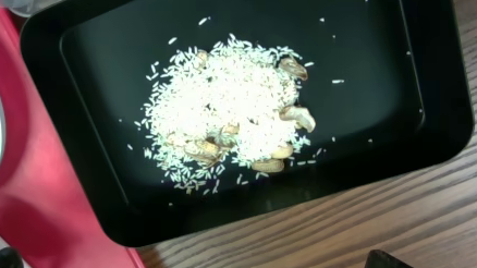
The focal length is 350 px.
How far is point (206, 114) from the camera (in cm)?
27.6
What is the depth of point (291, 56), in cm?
26.0
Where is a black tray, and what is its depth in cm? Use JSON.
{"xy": [393, 114], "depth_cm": 26.5}
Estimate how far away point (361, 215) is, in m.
0.291
